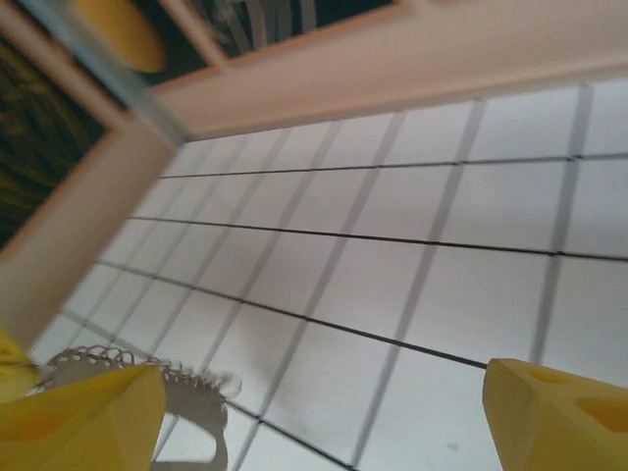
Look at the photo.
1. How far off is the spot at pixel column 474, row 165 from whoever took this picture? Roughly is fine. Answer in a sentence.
Measured from the camera, the spot at pixel column 474, row 165 is 15 inches away.
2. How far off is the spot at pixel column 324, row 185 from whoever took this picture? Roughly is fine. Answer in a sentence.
Measured from the camera, the spot at pixel column 324, row 185 is 19 inches away.
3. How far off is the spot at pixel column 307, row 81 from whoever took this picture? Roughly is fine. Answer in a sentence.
Measured from the camera, the spot at pixel column 307, row 81 is 23 inches away.
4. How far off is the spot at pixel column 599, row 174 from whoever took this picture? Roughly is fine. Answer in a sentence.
Measured from the camera, the spot at pixel column 599, row 174 is 12 inches away.
